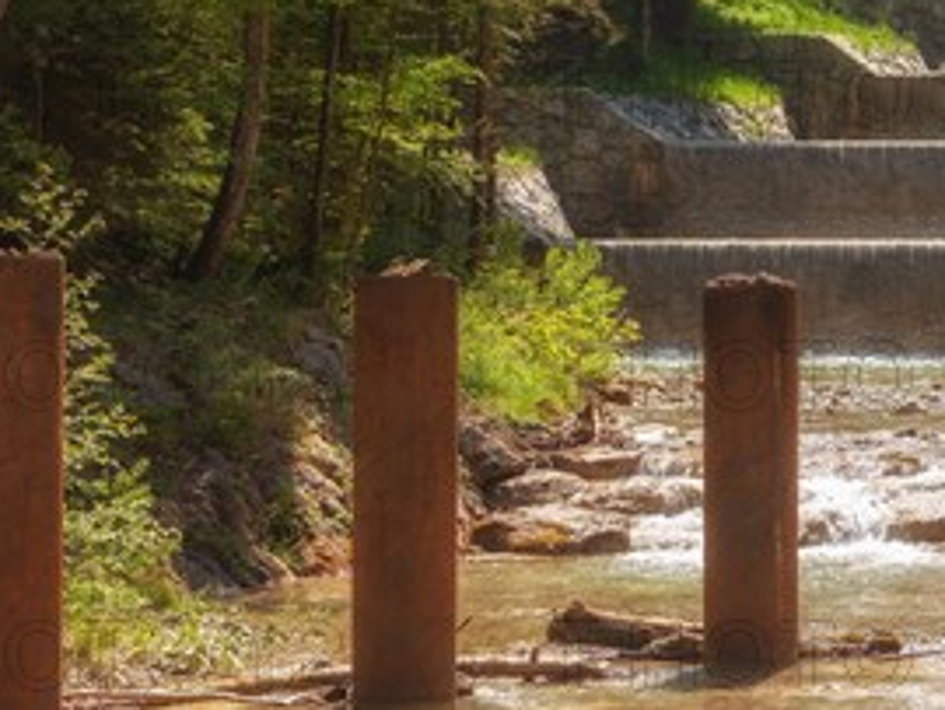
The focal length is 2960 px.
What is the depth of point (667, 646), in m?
11.53
